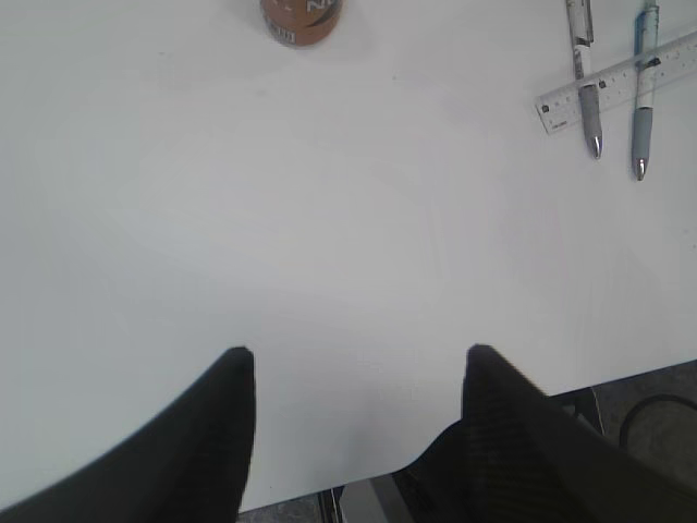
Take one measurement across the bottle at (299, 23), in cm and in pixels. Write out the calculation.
Physical span ≈ 4.8 cm
Edge pixels: (267, 23), (335, 23)
Span in pixels = 335 - 267 = 68 px
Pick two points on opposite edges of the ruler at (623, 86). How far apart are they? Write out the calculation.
Physical span ≈ 3.0 cm
Edge pixels: (614, 65), (629, 100)
Span in pixels = √((629 - 614)² + (100 - 65)²) = 38 px
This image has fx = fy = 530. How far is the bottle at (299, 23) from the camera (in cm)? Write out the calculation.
Distance from the camera = focal length × physical span / span in pixels = 530 × 4.8 / 68 = 37.4 cm
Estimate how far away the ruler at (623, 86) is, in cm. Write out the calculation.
Distance from the camera = focal length × physical span / span in pixels = 530 × 3.0 / 38 = 41.8 cm
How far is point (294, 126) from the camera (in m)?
0.392
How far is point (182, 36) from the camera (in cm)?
38.8
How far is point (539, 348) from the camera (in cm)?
40.0
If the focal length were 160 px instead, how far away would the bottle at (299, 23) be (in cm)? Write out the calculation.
Distance from the camera = focal length × physical span / span in pixels = 160 × 4.8 / 68 = 11.3 cm
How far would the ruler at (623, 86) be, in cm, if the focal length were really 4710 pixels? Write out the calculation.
Distance from the camera = focal length × physical span / span in pixels = 4710 × 3.0 / 38 = 371.8 cm
